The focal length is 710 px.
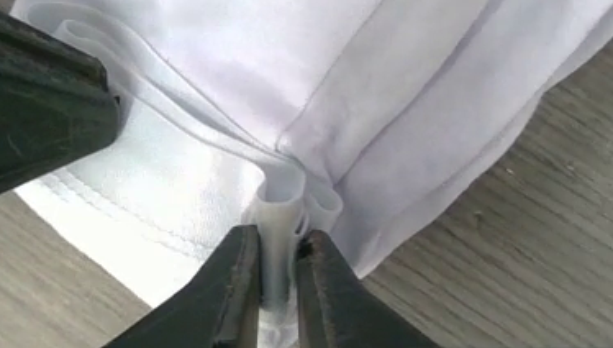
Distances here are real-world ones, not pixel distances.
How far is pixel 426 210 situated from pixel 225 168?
41mm

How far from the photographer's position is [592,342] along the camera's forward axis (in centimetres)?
15.1

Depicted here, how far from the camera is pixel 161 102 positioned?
0.14 meters

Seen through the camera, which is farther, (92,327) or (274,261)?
(92,327)

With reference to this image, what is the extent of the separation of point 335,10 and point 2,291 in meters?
0.12

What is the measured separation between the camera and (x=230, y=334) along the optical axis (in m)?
0.10

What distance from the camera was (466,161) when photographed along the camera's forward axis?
13.2 centimetres

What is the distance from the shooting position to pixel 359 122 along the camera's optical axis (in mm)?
136

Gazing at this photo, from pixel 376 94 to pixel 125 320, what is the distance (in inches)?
3.70

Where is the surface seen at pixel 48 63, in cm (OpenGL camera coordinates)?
(-4.8, 2.1, -13.1)

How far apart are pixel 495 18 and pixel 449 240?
5.1cm

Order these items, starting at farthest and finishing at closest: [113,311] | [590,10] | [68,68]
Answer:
[113,311] → [68,68] → [590,10]

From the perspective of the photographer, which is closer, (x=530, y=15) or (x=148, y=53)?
(x=530, y=15)

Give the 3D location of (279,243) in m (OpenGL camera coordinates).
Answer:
(-0.005, -0.014, -0.140)

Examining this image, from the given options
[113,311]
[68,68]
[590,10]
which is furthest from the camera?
[113,311]

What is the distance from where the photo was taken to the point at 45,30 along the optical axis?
146 mm

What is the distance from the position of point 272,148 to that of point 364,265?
0.03m

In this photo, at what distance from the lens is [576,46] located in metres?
0.12

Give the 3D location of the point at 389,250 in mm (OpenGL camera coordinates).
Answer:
(17, -16, -147)

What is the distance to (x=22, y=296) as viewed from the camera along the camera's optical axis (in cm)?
18.9

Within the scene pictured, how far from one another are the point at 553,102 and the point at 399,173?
3.3 centimetres

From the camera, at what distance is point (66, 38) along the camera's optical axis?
0.14 metres

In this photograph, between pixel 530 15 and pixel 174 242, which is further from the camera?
pixel 174 242
